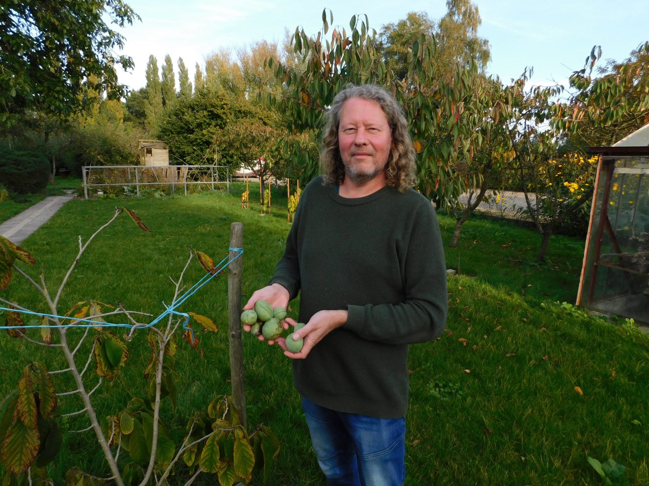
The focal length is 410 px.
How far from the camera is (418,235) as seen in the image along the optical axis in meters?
1.61

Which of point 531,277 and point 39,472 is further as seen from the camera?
point 531,277

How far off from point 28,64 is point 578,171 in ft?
38.4

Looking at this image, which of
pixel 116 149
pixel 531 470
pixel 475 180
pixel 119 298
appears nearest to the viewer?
pixel 531 470

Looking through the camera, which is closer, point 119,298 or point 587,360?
point 587,360

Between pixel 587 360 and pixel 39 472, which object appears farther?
pixel 587 360

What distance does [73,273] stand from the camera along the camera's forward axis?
6031 millimetres

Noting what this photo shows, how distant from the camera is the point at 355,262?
5.53 feet

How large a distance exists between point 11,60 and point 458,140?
31.0 ft

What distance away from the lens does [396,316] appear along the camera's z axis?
5.06ft

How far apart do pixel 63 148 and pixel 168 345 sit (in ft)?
101

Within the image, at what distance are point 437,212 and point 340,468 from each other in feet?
40.2

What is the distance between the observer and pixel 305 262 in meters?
1.85

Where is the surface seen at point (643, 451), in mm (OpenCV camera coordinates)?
(2055, 1347, 2662)

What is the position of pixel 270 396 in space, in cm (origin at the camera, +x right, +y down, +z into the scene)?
(-42, 118, 319)

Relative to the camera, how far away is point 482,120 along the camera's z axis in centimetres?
644

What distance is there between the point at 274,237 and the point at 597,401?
6.95 meters

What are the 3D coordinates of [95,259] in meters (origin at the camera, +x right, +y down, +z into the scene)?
(-3.80, 0.28, 6.86)

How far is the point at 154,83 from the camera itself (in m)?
46.0

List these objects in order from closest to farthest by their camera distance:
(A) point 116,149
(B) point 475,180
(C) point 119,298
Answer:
(C) point 119,298 < (B) point 475,180 < (A) point 116,149

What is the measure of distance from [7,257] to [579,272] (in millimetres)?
7932

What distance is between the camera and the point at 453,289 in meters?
5.80

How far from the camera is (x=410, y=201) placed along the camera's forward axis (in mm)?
1669
